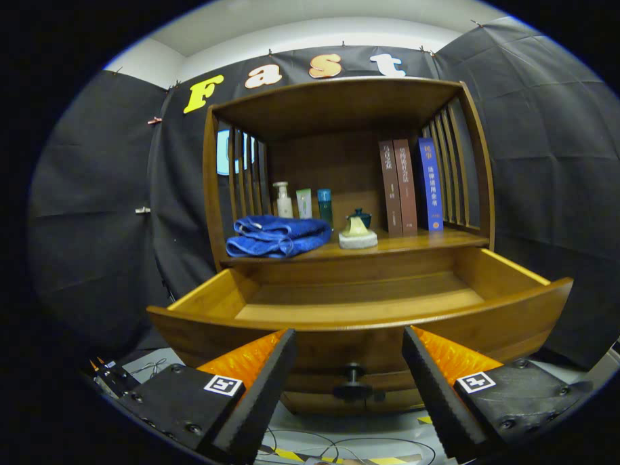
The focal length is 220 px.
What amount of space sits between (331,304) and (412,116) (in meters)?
0.64

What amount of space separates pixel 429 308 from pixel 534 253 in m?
0.77

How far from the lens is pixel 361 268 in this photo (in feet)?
1.61

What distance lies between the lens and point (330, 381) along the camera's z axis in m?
0.19

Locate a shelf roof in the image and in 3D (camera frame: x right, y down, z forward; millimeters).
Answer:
[338, 100], at (53, -377, 457)

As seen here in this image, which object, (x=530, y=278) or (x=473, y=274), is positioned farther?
(x=473, y=274)

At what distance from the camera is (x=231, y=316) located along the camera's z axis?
0.39 meters

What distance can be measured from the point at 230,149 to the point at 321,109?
0.27 metres

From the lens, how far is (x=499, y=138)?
26.62 inches

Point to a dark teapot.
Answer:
(362, 215)

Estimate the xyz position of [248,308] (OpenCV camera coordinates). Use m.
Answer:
(-0.137, 0.182, 0.436)

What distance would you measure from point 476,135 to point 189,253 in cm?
149.3

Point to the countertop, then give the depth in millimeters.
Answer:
(426,243), 373 millimeters

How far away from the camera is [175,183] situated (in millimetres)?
1187

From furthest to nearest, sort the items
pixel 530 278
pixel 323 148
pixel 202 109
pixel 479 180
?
pixel 202 109
pixel 323 148
pixel 479 180
pixel 530 278

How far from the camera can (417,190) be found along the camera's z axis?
0.55m

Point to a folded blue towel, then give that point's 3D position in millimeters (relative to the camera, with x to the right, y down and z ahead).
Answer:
[276, 235], at (-65, 6, 429)

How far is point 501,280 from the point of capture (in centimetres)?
24.0

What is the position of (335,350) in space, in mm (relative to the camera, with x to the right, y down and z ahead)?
(18, 123, 175)

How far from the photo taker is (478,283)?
32.1 cm
